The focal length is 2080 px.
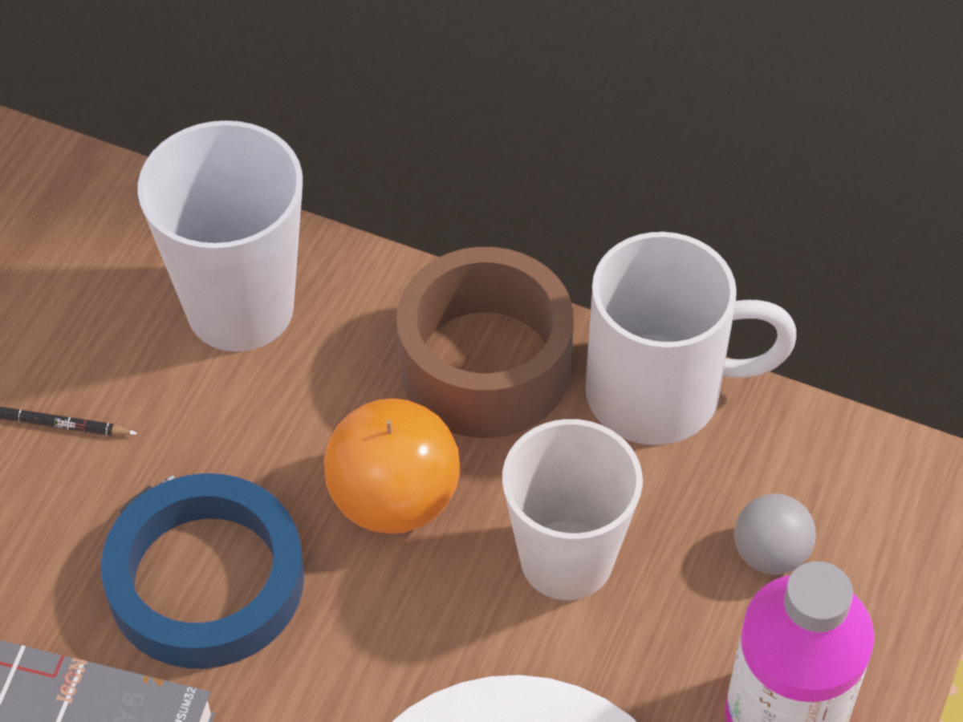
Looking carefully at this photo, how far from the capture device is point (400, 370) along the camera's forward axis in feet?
3.854

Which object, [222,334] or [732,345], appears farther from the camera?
[732,345]

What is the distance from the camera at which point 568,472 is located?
1.098 m

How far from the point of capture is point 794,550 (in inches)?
42.70

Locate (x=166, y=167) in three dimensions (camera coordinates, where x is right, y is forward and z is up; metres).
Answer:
(-0.173, 1.144, 0.107)

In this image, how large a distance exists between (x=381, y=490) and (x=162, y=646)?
0.452 ft

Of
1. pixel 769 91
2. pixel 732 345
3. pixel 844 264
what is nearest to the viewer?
pixel 769 91

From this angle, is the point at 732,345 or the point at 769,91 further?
the point at 732,345

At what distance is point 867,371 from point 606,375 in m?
0.496

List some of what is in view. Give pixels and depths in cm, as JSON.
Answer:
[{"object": "bottle", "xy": [801, 650], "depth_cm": 96.7}, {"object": "cup", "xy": [223, 205], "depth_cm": 118.9}]

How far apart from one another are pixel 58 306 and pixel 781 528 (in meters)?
0.440

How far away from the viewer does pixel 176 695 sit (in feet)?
3.431

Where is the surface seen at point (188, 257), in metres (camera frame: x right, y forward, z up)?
(-0.156, 1.110, 0.055)

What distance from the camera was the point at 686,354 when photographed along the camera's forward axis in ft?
3.579

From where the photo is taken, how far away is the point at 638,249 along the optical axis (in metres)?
1.130

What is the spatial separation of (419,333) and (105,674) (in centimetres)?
25.1

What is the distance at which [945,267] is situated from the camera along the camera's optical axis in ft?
4.734

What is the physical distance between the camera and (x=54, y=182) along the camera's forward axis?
126.9cm
